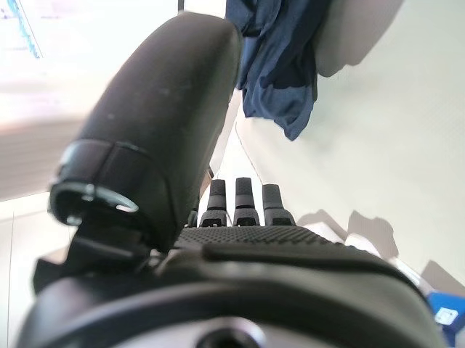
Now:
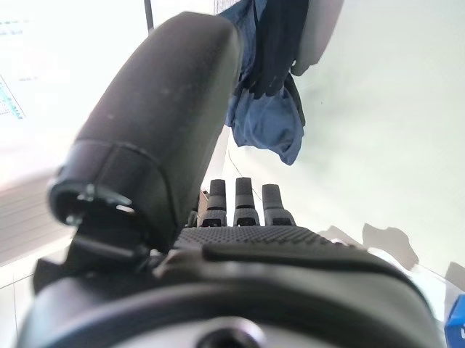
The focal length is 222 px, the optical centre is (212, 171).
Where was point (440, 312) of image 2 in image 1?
hidden
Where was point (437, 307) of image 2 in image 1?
hidden
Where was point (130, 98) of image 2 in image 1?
on the gripper
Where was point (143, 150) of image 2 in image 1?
on the gripper
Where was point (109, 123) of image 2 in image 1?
on the gripper
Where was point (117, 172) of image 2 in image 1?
on the gripper
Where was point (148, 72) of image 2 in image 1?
on the gripper
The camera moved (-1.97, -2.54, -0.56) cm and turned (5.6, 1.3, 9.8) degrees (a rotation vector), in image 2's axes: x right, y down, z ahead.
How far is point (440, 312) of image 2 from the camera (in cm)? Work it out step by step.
Match in image 1: hidden, so can't triangulate
Depth by eye ≈ 31.6 cm
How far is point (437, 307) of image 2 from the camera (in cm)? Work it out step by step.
Match in image 1: hidden, so can't triangulate
Depth by eye ≈ 31.7 cm
